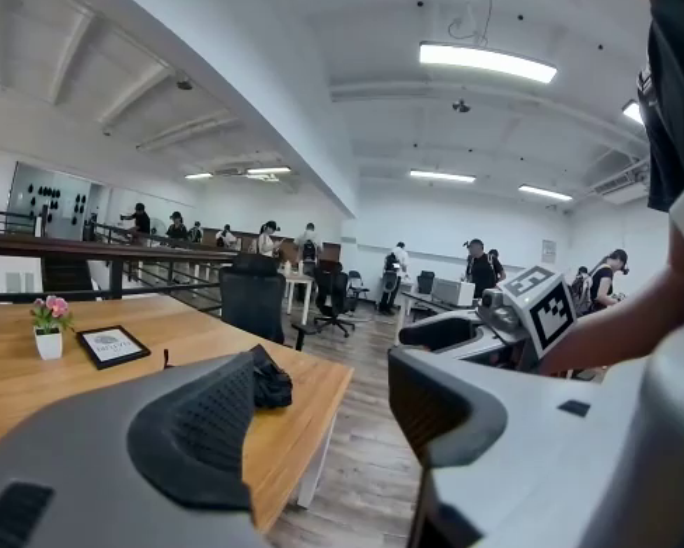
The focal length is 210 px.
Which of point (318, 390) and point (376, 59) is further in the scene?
point (376, 59)

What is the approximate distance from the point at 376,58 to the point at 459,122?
1.642 metres

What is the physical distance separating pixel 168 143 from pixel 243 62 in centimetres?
446.7

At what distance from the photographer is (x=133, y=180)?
343.7cm

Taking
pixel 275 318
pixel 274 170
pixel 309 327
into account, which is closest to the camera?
pixel 309 327

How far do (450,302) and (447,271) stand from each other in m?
2.681

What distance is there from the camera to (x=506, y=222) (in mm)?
4175

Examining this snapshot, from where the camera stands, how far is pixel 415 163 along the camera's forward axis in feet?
12.978

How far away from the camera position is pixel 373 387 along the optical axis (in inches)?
71.34

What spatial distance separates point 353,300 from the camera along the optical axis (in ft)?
9.438

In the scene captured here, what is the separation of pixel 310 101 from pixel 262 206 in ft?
10.456

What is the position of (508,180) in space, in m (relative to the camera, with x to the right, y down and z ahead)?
(3.798, -2.001, 3.880)

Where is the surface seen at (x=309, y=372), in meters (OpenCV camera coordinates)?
(-0.092, 0.289, 0.594)

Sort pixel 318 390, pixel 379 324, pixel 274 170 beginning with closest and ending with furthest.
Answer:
pixel 318 390
pixel 379 324
pixel 274 170

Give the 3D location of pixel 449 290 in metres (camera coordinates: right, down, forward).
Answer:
(1.156, 0.196, 2.195)

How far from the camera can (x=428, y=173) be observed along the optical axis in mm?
3398

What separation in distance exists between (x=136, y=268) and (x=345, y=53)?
4.492 meters

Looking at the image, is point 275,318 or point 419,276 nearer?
point 275,318

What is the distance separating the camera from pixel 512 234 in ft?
13.701

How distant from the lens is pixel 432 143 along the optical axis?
10.744 ft

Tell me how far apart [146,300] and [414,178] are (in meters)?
4.982

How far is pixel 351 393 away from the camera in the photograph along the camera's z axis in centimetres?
168.3

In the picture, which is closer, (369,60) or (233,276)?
(233,276)
